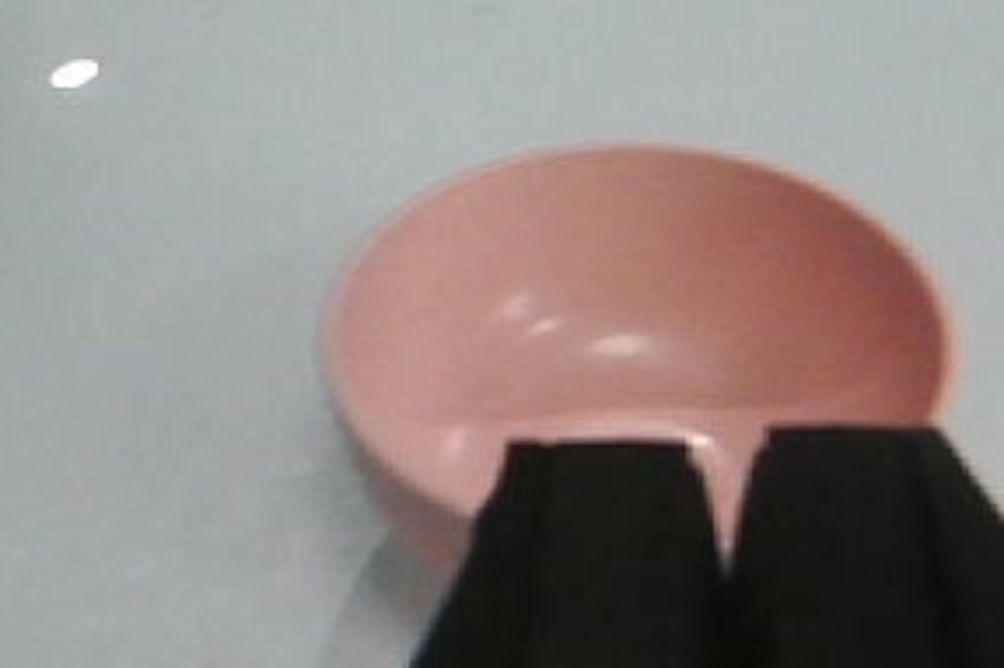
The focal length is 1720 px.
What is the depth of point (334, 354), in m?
0.343
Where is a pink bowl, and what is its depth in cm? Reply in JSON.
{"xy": [568, 295], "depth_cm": 41.0}
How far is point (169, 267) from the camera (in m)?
0.464
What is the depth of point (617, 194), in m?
0.419
